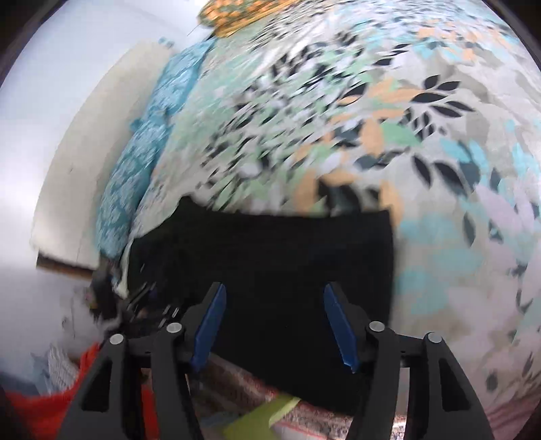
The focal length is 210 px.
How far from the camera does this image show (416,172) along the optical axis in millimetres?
153

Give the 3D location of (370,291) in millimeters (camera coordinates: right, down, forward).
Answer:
(77, 46, 148)

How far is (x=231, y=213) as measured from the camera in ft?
0.90

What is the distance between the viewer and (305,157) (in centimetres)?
24.6

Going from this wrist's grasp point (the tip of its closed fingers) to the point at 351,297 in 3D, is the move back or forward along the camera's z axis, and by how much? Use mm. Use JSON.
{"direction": "forward", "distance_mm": 27}

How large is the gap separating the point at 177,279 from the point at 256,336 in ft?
0.67

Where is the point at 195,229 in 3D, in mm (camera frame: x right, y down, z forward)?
(-130, -5, 332)

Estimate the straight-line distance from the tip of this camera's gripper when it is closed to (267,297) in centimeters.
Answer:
8.7

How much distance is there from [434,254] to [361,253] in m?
0.06

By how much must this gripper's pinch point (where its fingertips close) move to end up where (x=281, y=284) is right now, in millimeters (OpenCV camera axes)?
(7, 15, 74)

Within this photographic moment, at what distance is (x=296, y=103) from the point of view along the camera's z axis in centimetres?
29.3

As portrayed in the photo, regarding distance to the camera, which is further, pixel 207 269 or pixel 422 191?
pixel 207 269

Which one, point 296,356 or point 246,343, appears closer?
point 296,356

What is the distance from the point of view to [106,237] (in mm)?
649

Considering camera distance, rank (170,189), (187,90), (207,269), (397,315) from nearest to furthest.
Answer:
1. (397,315)
2. (207,269)
3. (170,189)
4. (187,90)

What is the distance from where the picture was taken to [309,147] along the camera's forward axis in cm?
24.5

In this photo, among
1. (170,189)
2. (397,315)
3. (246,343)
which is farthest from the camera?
(170,189)

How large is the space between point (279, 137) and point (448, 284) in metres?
0.29

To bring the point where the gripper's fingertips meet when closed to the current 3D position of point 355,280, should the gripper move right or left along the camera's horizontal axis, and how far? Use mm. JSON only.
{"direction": "right", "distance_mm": 66}

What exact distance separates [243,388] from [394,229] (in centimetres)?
95.8

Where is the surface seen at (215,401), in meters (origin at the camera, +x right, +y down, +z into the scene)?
(-0.310, 0.912, 0.819)

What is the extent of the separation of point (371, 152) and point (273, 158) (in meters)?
0.14

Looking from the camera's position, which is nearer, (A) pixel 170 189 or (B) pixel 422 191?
(B) pixel 422 191

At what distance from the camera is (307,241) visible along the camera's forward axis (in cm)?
19.8

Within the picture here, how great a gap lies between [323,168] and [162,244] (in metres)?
0.37

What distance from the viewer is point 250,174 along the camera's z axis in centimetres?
30.7

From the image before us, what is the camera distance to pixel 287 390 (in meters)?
0.16
